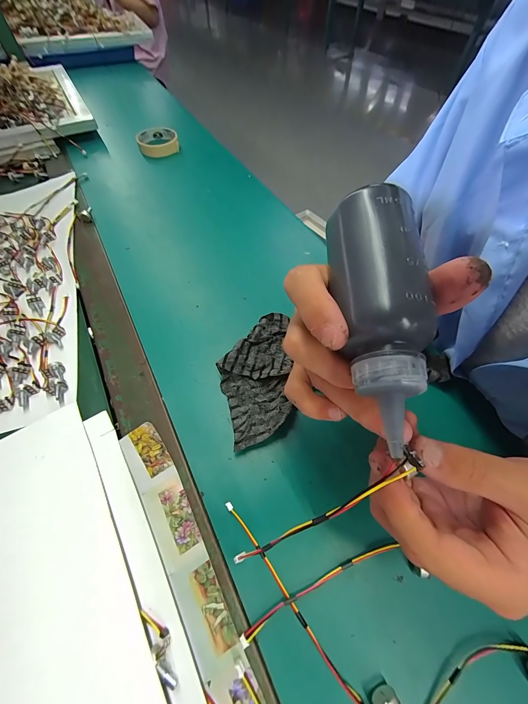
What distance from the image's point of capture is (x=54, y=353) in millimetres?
349

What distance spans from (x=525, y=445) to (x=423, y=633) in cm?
16.3

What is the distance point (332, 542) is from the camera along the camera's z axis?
0.771 ft

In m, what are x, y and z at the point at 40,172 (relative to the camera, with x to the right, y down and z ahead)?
(-0.460, -0.370, 0.575)

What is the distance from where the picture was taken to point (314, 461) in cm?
26.7

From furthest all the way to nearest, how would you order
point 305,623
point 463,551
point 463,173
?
1. point 463,173
2. point 305,623
3. point 463,551

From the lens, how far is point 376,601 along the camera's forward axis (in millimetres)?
216

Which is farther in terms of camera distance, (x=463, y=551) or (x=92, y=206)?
(x=92, y=206)

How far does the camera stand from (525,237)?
0.194m

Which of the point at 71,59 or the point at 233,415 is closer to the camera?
the point at 233,415

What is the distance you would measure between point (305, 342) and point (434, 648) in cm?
25.2

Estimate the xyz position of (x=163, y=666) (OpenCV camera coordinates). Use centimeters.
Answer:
(-6.4, 20.1, 17.9)

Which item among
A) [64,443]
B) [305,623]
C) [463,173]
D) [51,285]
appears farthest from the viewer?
[51,285]

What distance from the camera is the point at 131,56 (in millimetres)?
1032

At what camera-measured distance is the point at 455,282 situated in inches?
4.48

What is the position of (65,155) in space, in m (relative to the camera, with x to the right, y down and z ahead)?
(-0.426, -0.422, 0.600)

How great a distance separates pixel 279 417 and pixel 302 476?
58 millimetres

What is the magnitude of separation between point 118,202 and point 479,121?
528 millimetres

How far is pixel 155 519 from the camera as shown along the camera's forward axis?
24.4 centimetres

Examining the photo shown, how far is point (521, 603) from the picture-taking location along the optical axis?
0.122 m

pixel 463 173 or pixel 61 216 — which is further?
pixel 61 216

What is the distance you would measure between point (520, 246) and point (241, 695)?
0.361 metres

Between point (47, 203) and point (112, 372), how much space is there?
0.395 metres
